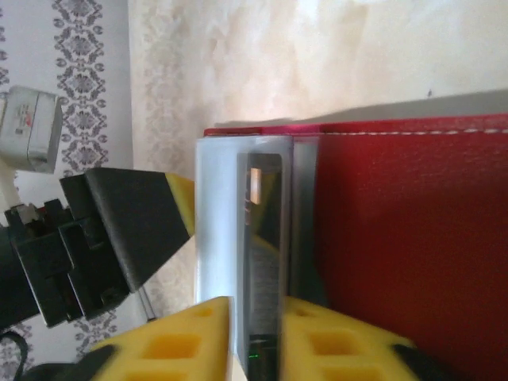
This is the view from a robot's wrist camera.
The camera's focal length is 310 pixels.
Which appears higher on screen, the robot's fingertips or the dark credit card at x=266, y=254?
the dark credit card at x=266, y=254

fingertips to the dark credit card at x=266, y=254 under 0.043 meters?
yes

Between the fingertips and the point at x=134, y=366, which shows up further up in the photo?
the fingertips

